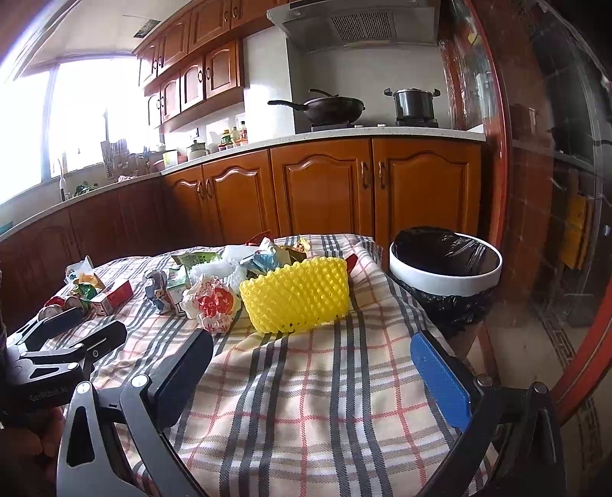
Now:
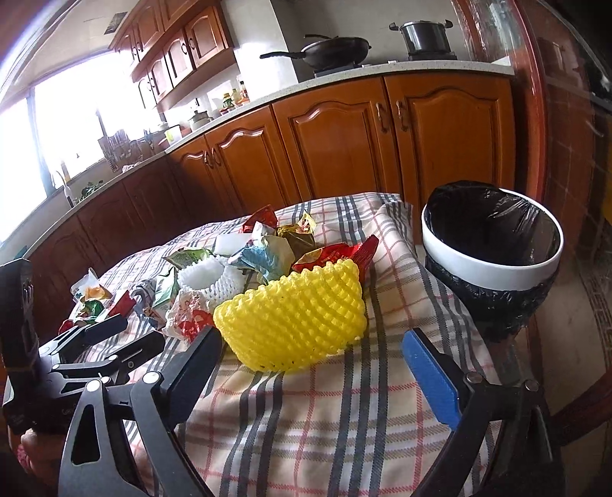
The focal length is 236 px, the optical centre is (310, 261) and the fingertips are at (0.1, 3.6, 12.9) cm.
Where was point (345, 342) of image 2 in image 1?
[335, 315]
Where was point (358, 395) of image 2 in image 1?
[345, 351]
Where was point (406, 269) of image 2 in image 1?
[377, 278]
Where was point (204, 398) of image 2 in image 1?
[217, 355]
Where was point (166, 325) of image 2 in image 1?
[184, 300]
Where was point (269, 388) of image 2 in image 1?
[278, 345]
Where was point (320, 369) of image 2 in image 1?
[316, 333]
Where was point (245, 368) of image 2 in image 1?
[253, 334]
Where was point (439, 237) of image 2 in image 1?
[402, 261]
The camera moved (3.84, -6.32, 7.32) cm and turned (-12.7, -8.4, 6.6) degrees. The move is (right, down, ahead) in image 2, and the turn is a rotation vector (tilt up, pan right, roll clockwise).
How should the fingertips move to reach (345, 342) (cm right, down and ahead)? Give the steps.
In image 1: (335, 315)
Lens distortion: small
With the camera's turn undone = (335, 315) rotated by (12.7, 8.4, -6.6) degrees = (373, 257)
Shift in y = 257 − 342 = -85 px
Pixels from centre = 257 − 261 = -4 px
Depth = (focal length × move down − pixels from centre × move ahead) ÷ shift = (236 × (-6.32) − (-4) × 7.32) ÷ (-85) = (-1491.52 − (-29.28)) ÷ (-85) = -1462.24 ÷ (-85) = 17.2 cm
Right of the camera ≈ 2.6 cm
Down from the camera ≈ 6.2 cm
Offset = (right, down, depth) − fingertips = (2.6, 6.2, 17.2) − (0.1, 3.6, 12.9) = (2.5, 2.6, 4.3) cm
Between the fingers? no
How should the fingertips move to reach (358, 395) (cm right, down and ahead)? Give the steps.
In image 1: (345, 351)
Lens distortion: too large to triangulate
Estimated depth ≈ 14.5 cm
Right of the camera ≈ 3.4 cm
Down from the camera ≈ 9.5 cm
Offset = (right, down, depth) − fingertips = (3.4, 9.5, 14.5) − (0.1, 3.6, 12.9) = (3.3, 5.9, 1.6) cm
Between the fingers? no
